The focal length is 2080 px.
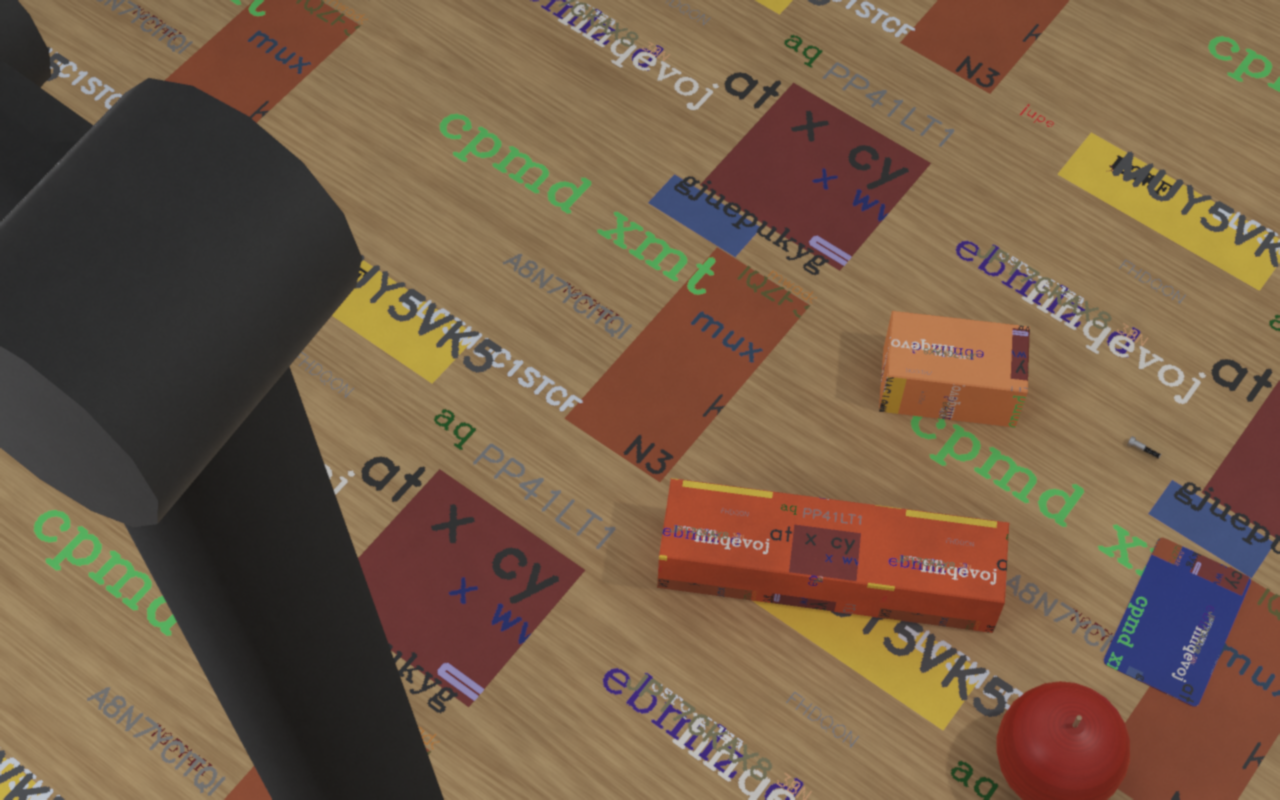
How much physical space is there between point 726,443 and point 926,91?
285 mm

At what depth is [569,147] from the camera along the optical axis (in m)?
1.274

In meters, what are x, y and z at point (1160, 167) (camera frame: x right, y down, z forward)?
(0.319, -0.142, 1.274)

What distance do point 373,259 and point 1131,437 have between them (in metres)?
0.450

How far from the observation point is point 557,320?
47.65 inches

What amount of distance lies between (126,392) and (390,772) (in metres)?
0.236

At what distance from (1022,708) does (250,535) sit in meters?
0.643

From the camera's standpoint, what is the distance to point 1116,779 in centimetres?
102.9

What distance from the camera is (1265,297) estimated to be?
4.027 feet

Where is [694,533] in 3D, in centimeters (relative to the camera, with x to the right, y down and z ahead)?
(2.9, 7.0, 109.8)

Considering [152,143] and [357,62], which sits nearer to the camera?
[152,143]

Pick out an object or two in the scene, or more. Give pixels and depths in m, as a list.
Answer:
- bolt (1142,447): 1.169 m
- card (1177,621): 1.120 m

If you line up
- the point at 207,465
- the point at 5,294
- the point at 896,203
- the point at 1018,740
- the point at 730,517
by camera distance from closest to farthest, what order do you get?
the point at 5,294 → the point at 207,465 → the point at 1018,740 → the point at 730,517 → the point at 896,203

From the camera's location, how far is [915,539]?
1.098m

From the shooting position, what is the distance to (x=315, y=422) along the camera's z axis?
1.173 meters

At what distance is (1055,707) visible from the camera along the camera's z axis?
40.57 inches

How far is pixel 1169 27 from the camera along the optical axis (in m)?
1.331
